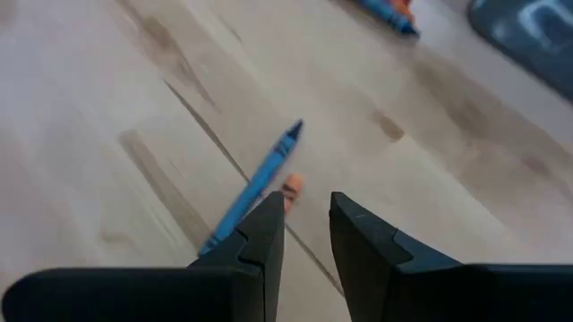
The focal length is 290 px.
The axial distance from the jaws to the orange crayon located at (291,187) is 4.8cm.
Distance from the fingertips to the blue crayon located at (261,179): 5.6cm.
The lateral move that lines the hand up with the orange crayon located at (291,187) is 0.7cm to the left.
